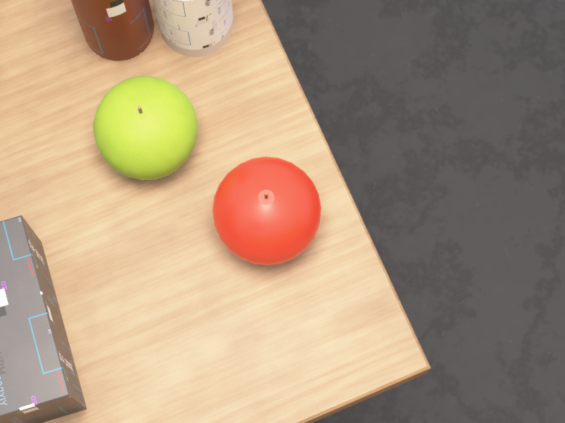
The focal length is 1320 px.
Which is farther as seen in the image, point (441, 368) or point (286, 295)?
point (441, 368)

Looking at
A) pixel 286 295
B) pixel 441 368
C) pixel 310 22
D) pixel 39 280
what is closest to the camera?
pixel 39 280

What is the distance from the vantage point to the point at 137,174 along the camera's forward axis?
928 millimetres

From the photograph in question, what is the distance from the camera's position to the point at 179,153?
0.924m

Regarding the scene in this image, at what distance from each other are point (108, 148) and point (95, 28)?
87 mm

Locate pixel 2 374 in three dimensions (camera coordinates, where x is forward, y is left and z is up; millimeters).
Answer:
(853, 181, -105)

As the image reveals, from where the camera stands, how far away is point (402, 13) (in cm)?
181.7

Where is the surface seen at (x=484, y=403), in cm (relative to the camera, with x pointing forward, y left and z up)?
(167.8, -25.6, -24.4)

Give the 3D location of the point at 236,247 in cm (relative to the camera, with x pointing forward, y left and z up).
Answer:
(90.6, 3.2, -2.4)

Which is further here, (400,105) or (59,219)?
(400,105)

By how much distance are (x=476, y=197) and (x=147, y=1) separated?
88.4cm

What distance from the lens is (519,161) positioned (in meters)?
1.761

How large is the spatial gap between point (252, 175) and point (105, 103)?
11.7 cm

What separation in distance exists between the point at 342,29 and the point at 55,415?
1.011m

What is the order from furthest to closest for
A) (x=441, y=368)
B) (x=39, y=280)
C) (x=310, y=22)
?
(x=310, y=22) → (x=441, y=368) → (x=39, y=280)

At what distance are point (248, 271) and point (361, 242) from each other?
0.084 meters

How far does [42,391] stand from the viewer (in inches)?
33.48

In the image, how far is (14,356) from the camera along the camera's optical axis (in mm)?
856

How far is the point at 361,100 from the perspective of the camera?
1.784 m

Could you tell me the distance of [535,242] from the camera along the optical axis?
173.2cm

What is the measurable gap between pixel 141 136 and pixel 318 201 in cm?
13.0

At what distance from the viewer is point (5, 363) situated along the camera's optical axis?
855 mm

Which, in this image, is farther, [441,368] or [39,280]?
[441,368]
